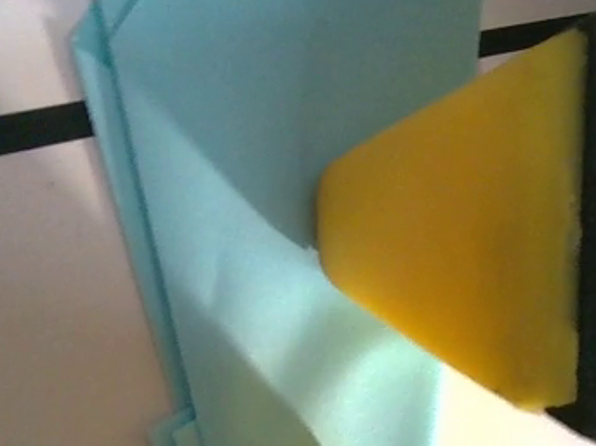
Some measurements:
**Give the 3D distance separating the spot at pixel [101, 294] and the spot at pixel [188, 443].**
It's about 2.1cm.

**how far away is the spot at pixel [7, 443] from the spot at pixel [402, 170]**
Best guess: 5.1cm.

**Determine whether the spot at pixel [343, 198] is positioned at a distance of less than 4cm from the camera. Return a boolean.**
False

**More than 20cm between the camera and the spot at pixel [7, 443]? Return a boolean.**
False

